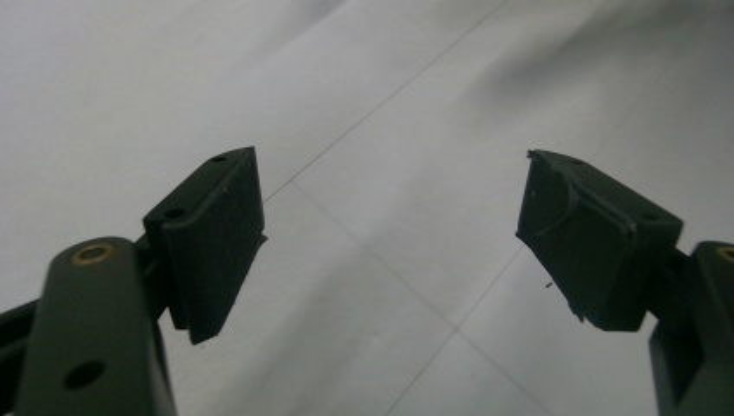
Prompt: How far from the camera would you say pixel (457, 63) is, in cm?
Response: 19.6 cm

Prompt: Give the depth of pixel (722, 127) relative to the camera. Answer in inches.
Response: 6.9 in

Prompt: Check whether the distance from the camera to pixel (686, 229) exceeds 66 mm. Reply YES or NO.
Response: YES

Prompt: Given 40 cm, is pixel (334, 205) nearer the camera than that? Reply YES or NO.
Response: YES

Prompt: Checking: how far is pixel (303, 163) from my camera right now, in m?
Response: 0.168 m

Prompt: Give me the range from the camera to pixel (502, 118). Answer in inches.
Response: 7.1 in

